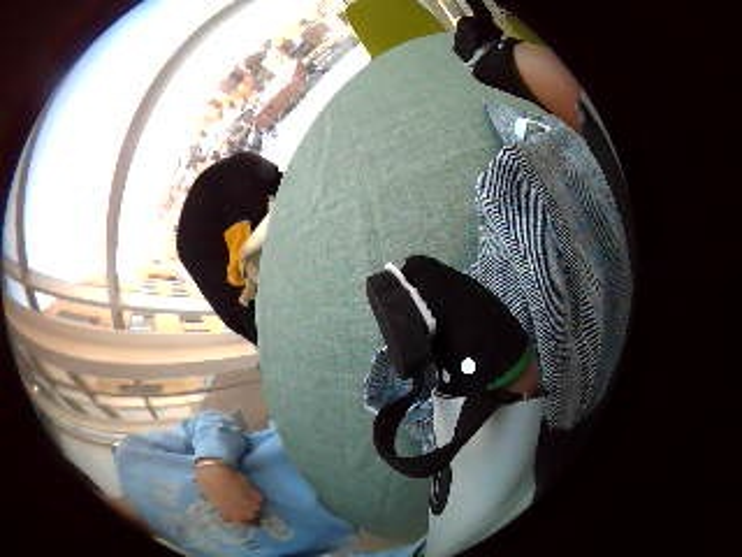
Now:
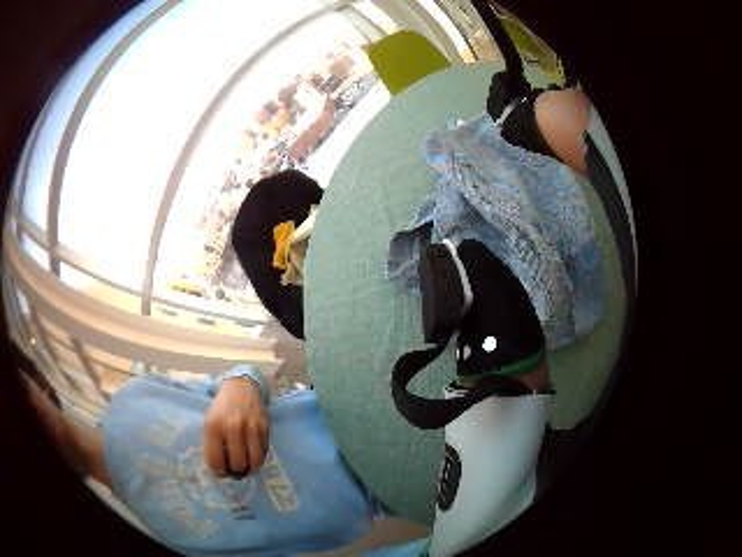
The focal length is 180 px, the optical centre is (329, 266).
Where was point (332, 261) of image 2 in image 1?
[286, 325]
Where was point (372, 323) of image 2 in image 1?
[339, 427]
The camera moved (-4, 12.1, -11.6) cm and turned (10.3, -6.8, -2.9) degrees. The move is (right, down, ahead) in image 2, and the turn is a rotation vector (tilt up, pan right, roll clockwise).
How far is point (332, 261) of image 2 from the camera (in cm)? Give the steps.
Match in image 1: (286, 325)
Lens distortion: small
With the camera's turn undone = (286, 325) rotated by (-10.3, 6.8, 2.9) degrees = (302, 360)
Parallax in y = 360 - 261 = 99 px
Pixels from centre = 360 - 266 = 94 px
Depth = (focal length * move down - pixels from centre * move ahead) / parallax = (180 * 12.1 - 94 * (-11.6)) / 99 = (2178 - (-1090.4)) / 99 = 3268.4 / 99 = 33.0 cm
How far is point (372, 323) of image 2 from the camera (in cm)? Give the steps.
Match in image 1: (339, 427)
Lens distortion: too large to triangulate
Estimated depth: about 23.1 cm
